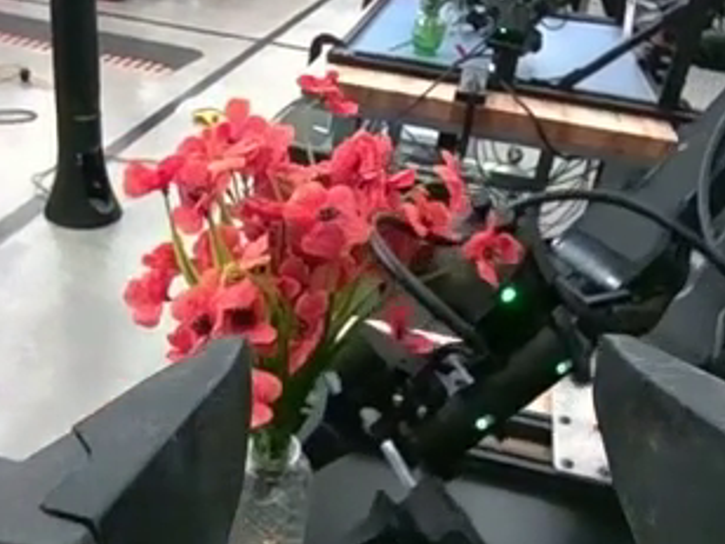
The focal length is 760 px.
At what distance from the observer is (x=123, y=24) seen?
15.081ft

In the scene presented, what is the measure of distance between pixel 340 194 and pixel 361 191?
1.6cm

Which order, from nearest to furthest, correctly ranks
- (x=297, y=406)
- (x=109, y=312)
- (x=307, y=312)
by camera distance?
(x=307, y=312) → (x=297, y=406) → (x=109, y=312)

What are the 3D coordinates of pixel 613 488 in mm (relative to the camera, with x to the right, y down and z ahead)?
(199, 172, 612)

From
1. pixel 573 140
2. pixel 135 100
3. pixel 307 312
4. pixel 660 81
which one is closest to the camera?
pixel 307 312

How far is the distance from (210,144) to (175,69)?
12.756ft

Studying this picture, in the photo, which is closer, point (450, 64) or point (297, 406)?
point (297, 406)

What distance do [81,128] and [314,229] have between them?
90.74 inches

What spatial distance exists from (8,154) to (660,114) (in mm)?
2444

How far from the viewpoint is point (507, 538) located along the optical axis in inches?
22.77

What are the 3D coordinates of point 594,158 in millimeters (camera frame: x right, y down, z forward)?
(467, -229, 1530)

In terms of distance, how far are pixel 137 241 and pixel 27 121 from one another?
114.2cm

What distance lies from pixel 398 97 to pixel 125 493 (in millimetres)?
1531

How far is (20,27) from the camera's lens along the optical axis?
4.311m

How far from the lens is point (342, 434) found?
1.698 feet

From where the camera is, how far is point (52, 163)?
293.3cm

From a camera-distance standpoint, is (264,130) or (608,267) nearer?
(264,130)

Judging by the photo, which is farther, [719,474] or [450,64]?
[450,64]

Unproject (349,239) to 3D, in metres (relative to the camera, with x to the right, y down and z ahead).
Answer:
(-0.006, -0.015, 0.336)

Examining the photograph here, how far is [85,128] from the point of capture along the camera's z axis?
2417mm

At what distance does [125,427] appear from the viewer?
7.7cm

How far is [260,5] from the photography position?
5.381m

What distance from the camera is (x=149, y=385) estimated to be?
0.087 m
